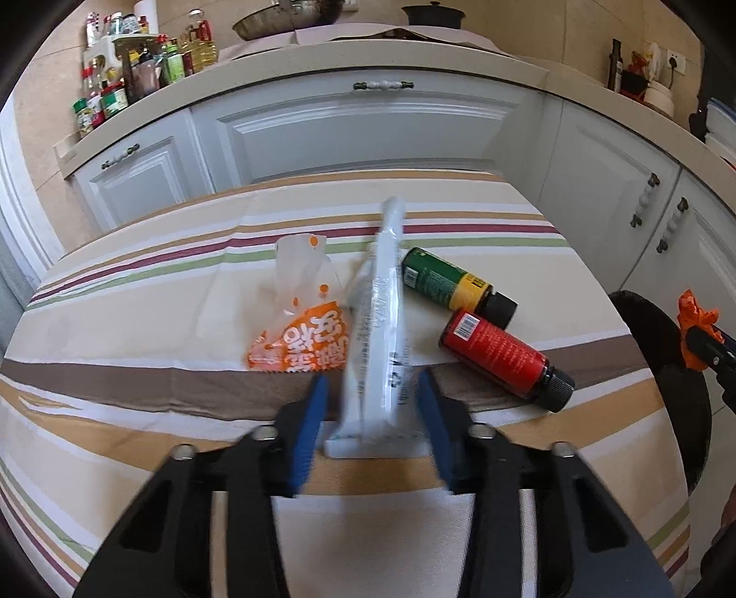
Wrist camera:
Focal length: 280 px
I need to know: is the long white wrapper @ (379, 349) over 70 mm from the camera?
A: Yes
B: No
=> A
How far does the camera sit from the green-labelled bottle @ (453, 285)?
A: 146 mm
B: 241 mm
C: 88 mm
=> A
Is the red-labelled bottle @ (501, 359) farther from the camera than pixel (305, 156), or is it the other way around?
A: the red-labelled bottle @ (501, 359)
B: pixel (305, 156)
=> B
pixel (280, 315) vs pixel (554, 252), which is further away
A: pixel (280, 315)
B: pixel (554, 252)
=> B
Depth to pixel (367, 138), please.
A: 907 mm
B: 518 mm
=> B
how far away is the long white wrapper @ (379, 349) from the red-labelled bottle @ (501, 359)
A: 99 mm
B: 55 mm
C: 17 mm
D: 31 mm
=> B
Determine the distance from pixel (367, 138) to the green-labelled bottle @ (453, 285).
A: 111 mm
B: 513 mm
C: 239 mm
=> B
